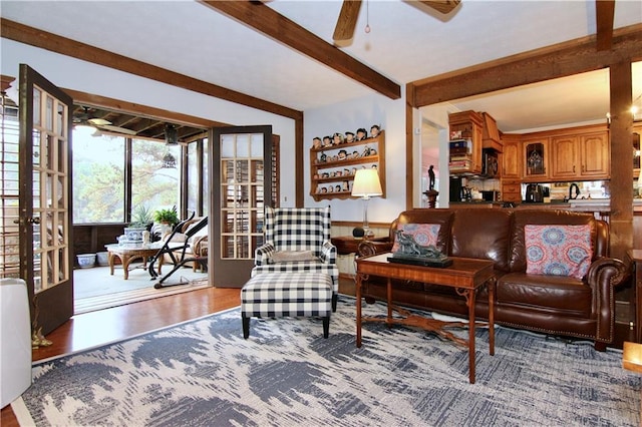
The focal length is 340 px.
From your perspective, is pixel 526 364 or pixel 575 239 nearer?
pixel 526 364

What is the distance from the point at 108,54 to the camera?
3.37 metres

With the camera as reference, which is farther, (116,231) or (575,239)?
(116,231)

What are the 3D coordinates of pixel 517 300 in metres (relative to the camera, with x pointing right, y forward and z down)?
(1.47, 2.53, 0.65)

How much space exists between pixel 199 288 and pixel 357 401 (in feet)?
10.4

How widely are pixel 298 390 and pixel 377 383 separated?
17.8 inches

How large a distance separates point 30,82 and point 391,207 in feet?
12.3

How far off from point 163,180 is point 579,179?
8.35 meters

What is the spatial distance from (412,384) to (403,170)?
288 centimetres

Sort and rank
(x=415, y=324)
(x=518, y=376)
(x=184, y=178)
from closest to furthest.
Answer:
(x=518, y=376) < (x=415, y=324) < (x=184, y=178)

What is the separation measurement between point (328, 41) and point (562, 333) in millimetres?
3073

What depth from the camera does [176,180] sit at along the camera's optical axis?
7531 mm

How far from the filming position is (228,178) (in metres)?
4.55

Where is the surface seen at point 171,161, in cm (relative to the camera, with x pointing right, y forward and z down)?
(-305, 685, -105)

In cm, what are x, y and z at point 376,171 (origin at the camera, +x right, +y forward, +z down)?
(69, 416, -51)

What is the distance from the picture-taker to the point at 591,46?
3.20m

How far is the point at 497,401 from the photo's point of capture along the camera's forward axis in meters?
1.74

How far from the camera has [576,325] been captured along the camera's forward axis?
7.66 ft

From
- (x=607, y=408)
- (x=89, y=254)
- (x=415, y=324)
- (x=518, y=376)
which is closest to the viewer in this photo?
(x=607, y=408)

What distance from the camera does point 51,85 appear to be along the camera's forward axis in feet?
9.11

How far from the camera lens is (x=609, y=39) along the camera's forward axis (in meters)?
2.93

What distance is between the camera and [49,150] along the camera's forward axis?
289cm
